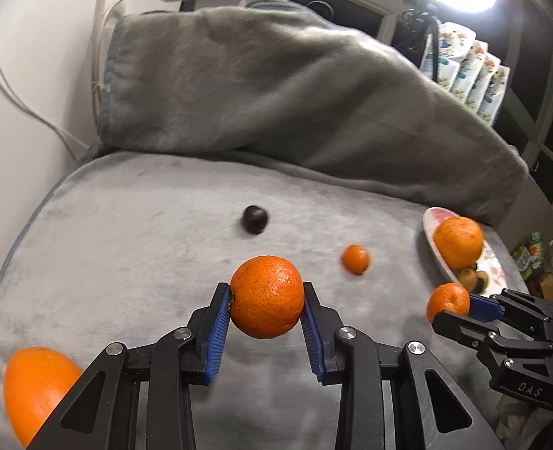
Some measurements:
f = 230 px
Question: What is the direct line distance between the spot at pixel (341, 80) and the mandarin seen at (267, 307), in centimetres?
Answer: About 25.1 centimetres

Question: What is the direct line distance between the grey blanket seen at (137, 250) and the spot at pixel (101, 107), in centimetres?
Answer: About 17.9 centimetres

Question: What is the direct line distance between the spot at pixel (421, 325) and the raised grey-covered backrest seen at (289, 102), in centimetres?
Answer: About 26.8 centimetres

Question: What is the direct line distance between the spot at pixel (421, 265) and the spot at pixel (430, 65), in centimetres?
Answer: About 47.3 centimetres

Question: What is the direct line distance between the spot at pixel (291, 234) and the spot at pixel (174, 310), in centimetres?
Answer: About 12.7 centimetres

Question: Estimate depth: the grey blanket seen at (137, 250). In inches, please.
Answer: About 6.6 inches

